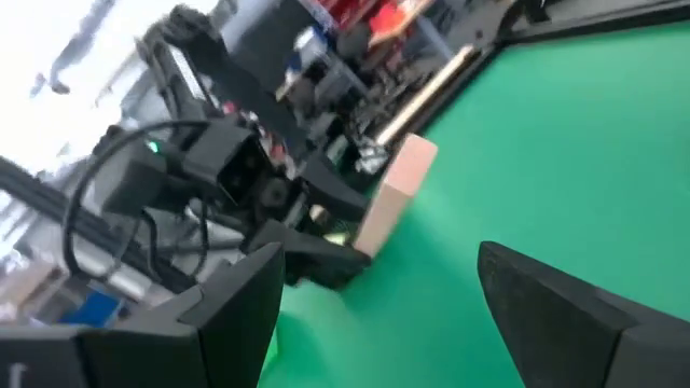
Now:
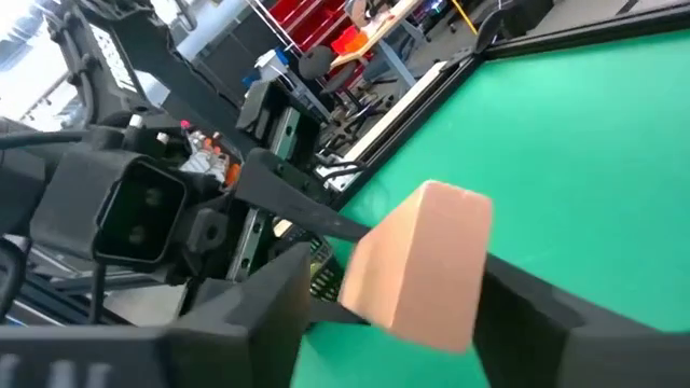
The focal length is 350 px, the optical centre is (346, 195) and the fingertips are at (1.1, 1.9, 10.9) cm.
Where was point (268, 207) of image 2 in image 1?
[318, 186]
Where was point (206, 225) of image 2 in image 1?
[275, 190]
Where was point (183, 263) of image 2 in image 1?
[253, 213]
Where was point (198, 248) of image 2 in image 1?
[267, 203]
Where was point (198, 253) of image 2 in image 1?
[266, 207]
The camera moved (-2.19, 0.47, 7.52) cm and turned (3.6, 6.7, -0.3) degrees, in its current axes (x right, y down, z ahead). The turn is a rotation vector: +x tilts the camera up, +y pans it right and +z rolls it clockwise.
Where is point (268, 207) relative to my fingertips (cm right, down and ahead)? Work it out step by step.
In image 1: (318, 186)
Lens distortion: small
With the camera's turn undone = (318, 186) rotated by (-3.6, -6.7, 0.3) degrees = (276, 208)
Shift in x = 276 - 268 = 8 px, too small to triangulate
Depth by eye: about 17.4 cm
Right of the camera = (x - centre x) * depth / focal length = (268 - 346) * 17.4 / 350 = -3.9 cm
Down from the camera = (y - centre y) * depth / focal length = (207 - 195) * 17.4 / 350 = 0.6 cm
From the fingertips = (right, down, depth) - fingertips = (-3.9, 0.6, 17.4) - (1.1, 1.9, 10.9) = (-5.0, -1.3, 6.5) cm
Would closing now pinch that exact spot? no
